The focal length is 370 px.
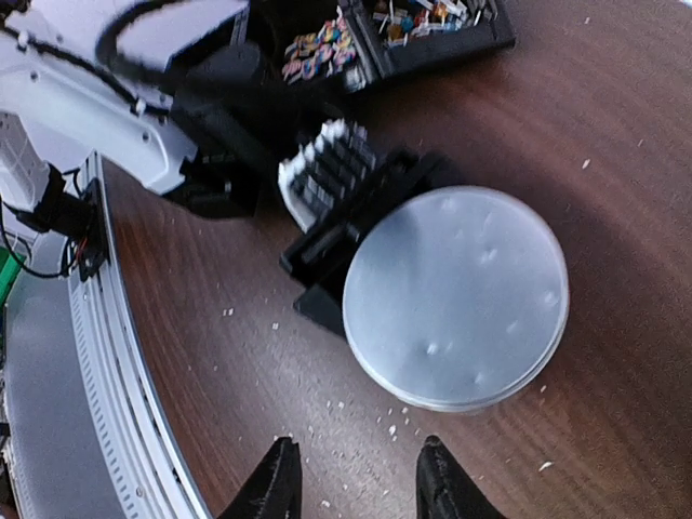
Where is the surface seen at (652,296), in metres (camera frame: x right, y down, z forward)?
(0.192, 0.025, 0.178)

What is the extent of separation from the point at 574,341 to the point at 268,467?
0.646ft

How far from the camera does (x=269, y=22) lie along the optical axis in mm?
358

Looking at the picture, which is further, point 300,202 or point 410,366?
point 300,202

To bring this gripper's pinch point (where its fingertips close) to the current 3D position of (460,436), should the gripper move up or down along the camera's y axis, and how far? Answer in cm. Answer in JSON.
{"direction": "down", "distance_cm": 5.7}

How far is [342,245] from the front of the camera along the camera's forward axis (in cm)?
19.9

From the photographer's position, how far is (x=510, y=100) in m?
0.264

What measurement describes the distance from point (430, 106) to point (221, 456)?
1.138ft

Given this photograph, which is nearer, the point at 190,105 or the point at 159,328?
the point at 190,105

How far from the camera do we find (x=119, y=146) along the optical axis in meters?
0.213

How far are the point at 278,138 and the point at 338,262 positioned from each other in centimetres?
9.5

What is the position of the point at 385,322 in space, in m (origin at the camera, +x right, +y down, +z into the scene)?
(0.013, 0.024, 0.134)

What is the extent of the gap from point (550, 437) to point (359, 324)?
0.150 m

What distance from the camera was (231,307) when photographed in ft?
1.005

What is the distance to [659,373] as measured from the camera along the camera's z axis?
162 mm

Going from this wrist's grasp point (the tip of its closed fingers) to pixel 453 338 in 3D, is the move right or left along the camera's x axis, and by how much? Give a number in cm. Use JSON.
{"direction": "right", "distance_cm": 3.4}

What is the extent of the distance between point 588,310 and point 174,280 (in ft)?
1.203

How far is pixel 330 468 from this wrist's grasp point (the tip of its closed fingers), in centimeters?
16.5

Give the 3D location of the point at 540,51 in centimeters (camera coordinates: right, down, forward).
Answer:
(17.2, -18.7, 26.7)

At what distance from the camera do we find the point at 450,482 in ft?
0.217

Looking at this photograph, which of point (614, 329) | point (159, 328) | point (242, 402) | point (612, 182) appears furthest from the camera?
point (159, 328)

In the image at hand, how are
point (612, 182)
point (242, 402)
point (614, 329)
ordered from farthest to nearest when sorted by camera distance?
point (242, 402) > point (612, 182) > point (614, 329)

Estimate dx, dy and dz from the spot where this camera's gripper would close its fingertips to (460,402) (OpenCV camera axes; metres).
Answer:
(0.035, -0.006, 0.020)

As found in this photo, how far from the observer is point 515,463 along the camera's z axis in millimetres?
183

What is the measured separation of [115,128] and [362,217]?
0.178 m

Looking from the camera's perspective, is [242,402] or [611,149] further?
[242,402]

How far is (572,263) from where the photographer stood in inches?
8.21
